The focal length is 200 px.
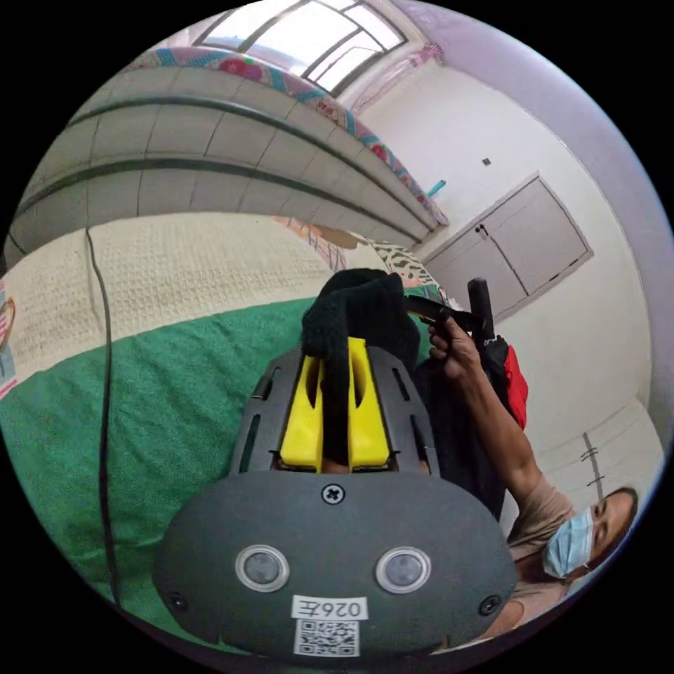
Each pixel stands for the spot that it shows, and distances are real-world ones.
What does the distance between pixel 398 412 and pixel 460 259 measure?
291.3cm

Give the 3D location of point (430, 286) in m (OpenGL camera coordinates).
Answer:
(0.445, 0.284, -0.890)

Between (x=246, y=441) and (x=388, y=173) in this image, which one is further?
(x=388, y=173)

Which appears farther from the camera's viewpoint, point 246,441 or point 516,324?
point 516,324

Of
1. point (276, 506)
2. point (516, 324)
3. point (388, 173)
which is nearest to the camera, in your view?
point (276, 506)

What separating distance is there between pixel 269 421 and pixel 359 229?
6.128 ft

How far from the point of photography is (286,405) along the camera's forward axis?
0.08 metres

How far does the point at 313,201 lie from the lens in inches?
41.92

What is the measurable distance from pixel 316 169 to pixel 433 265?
2177 millimetres

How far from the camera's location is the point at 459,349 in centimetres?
28.5

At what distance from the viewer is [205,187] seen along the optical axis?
0.60 m

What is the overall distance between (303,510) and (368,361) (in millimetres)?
74

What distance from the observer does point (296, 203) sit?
1.02 m

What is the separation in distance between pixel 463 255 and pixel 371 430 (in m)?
2.93

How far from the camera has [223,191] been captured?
683mm

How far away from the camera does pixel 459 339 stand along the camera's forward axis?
28.6 centimetres

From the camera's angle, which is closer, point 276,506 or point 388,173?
point 276,506

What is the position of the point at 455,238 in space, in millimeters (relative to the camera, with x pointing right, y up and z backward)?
(1548, 1417, -2175)

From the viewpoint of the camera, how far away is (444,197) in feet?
6.74

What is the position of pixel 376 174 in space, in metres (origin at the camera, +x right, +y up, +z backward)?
(0.250, 1.157, -1.047)

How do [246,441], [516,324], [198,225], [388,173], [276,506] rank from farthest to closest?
[516,324] → [388,173] → [198,225] → [246,441] → [276,506]

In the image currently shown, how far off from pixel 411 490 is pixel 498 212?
312.2 centimetres

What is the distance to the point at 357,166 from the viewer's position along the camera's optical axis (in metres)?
0.93
